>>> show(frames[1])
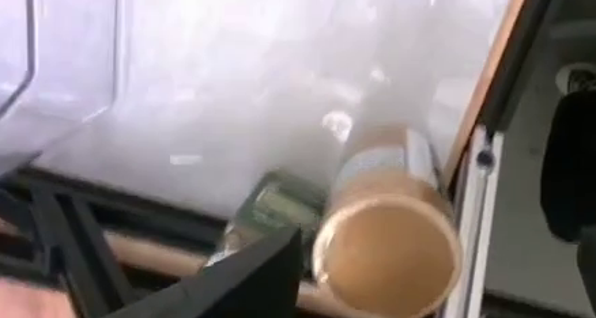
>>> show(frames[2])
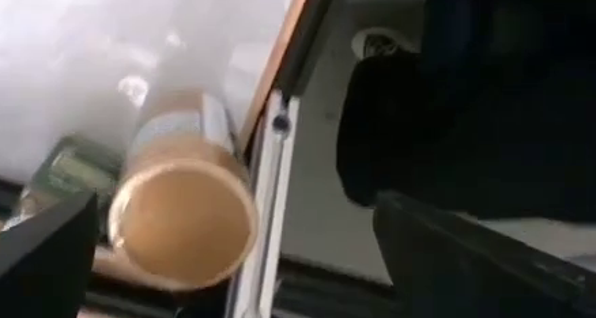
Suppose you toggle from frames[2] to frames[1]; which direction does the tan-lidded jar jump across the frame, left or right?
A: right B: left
A
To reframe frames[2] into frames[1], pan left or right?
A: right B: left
B
